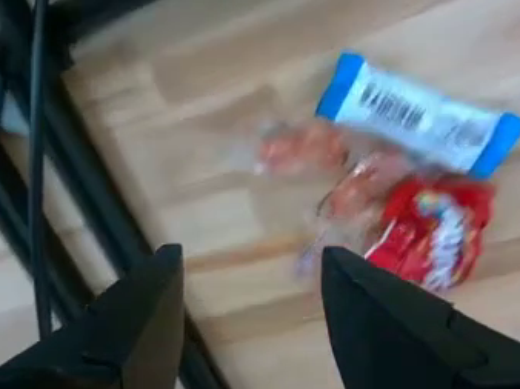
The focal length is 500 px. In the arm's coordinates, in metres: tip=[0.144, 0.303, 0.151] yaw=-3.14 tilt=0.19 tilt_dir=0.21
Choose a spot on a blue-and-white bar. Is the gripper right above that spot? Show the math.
Blue-and-white bar: pixel (420, 122)
Where the gripper would land: (287, 103)
Error right in the picture ≈ 0.062 m
Error up in the picture ≈ -0.003 m
Picture right, in the arm's axes = (cos(yaw), sin(yaw)) = (cos(-3.14), sin(-3.14)) = (-1.000, -0.002)
Picture up, in the arm's axes = (-sin(yaw), cos(yaw)) = (0.002, -1.000)
Move = error right · picture right + error up · picture up = 0.062 · (-1.000, -0.002) + (-0.003) · (0.002, -1.000) = (-0.062, 0.003) m
New position = tip + move = (0.144, 0.303) + (-0.062, 0.003) = (0.082, 0.306) m
Length of the move = √((-0.062)² + 0.003²) = 0.062 m
Lined up (within 0.02 m)? 0.062 ≥ 0.02, so no
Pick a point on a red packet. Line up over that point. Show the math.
Red packet: pixel (436, 231)
Where the gripper would land: (287, 103)
Error right in the picture ≈ 0.075 m
Error up in the picture ≈ -0.054 m
Picture right, in the arm's axes = (cos(yaw), sin(yaw)) = (cos(-3.14), sin(-3.14)) = (-1.000, -0.002)
Picture up, in the arm's axes = (-sin(yaw), cos(yaw)) = (0.002, -1.000)
Move = error right · picture right + error up · picture up = 0.075 · (-1.000, -0.002) + (-0.054) · (0.002, -1.000) = (-0.075, 0.054) m
New position = tip + move = (0.144, 0.303) + (-0.075, 0.054) = (0.069, 0.357) m
Length of the move = √((-0.075)² + 0.054²) = 0.092 m
Lined up before moving (within 0.02 m)? 0.092 ≥ 0.02, so no
